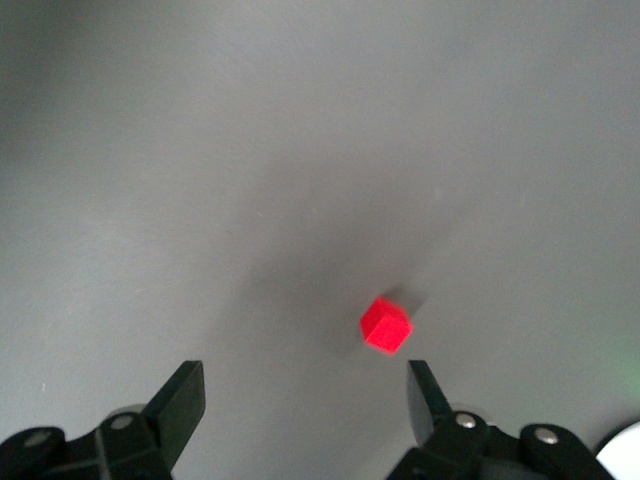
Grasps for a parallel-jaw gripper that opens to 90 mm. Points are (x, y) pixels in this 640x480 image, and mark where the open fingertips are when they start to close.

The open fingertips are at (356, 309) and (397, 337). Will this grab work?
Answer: Yes

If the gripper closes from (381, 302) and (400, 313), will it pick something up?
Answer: No

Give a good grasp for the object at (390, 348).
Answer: [[364, 293], [416, 322]]

